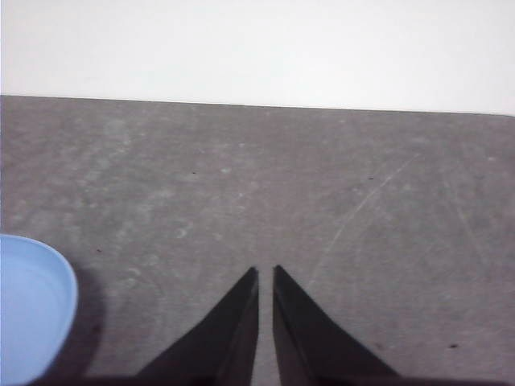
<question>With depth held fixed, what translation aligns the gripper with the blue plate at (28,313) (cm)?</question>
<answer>Left: 17 cm, down: 10 cm</answer>
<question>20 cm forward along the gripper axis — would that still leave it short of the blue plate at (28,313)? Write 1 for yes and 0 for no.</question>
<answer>0</answer>
